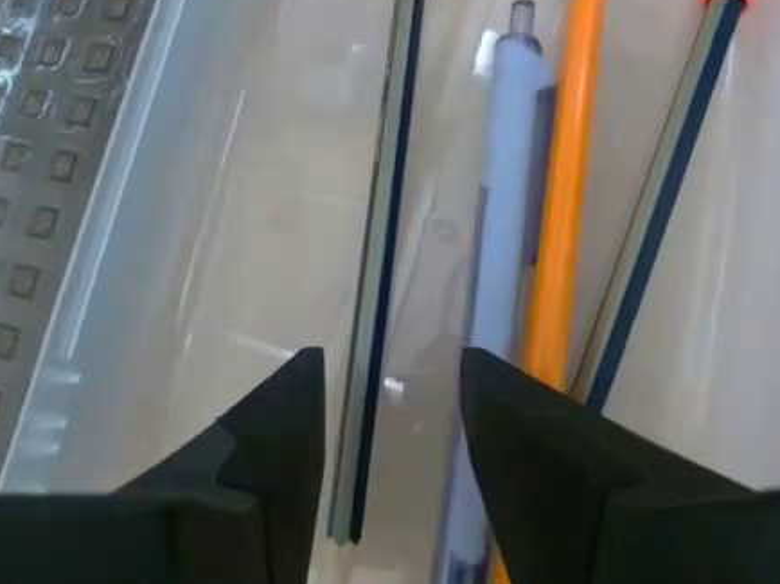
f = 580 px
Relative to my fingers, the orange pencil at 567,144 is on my right.
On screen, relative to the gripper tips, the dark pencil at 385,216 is higher.
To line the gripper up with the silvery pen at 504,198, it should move 0.02 metres to the right and 0.03 metres up.
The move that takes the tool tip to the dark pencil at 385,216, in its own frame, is 0.00 metres to the left, 0.02 metres up and 0.04 metres forward.
